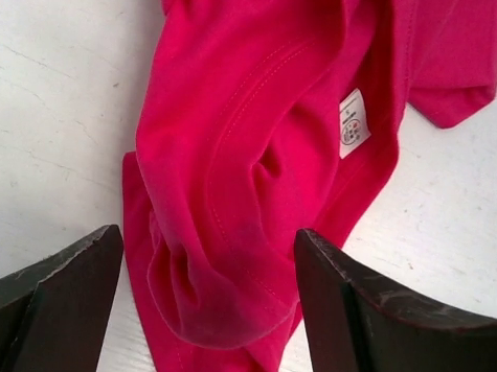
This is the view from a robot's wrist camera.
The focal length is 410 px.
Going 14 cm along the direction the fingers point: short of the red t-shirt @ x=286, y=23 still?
no

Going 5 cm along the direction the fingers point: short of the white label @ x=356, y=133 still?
yes

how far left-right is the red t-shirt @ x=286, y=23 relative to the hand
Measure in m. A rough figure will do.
0.03 m to the right

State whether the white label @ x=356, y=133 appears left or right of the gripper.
right

